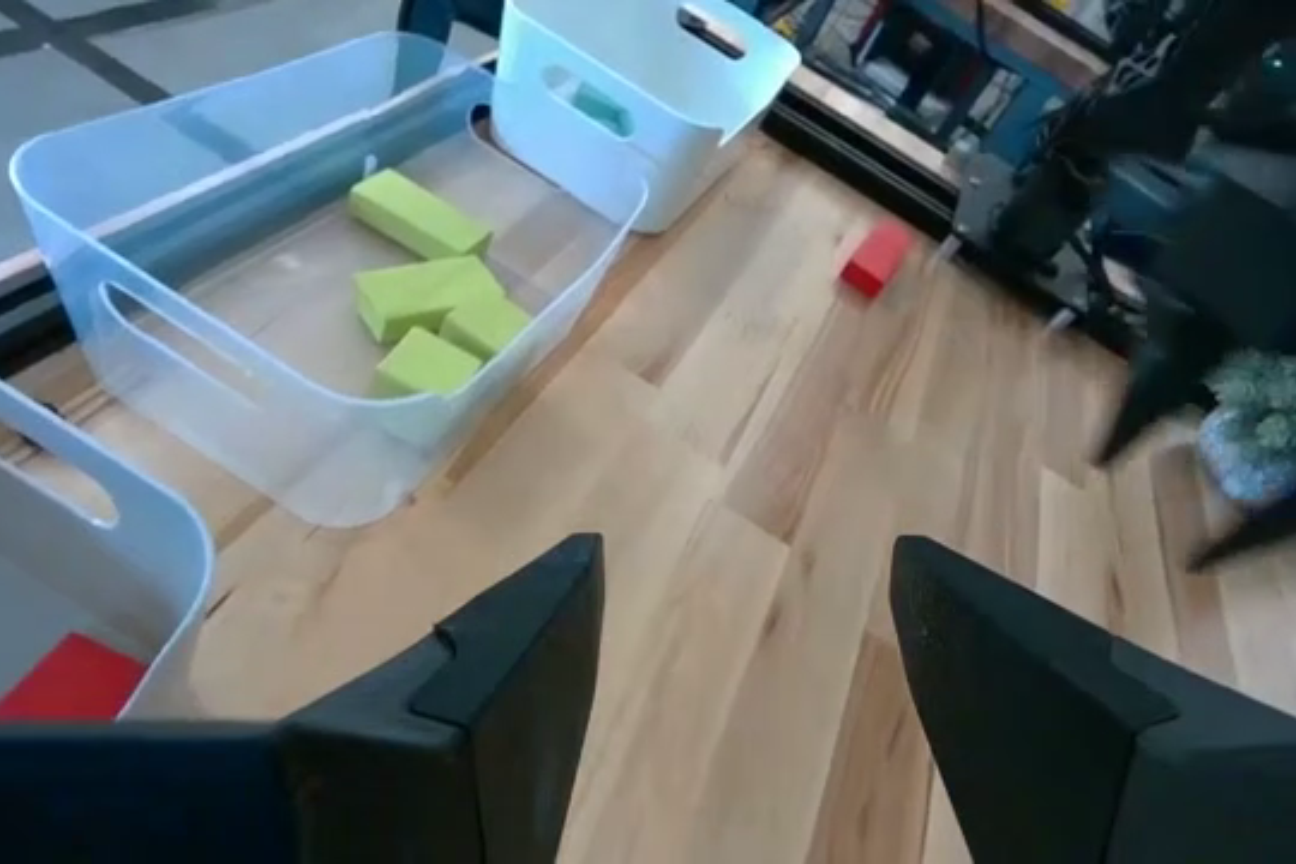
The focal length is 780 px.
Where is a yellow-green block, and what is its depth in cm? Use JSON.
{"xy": [394, 205], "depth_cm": 36.1}
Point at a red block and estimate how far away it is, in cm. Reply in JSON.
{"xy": [80, 682], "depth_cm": 19.8}
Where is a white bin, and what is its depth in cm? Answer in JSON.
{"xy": [39, 574], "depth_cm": 22.0}
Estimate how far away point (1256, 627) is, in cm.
46.2
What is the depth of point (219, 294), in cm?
31.1
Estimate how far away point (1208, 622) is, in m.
0.445
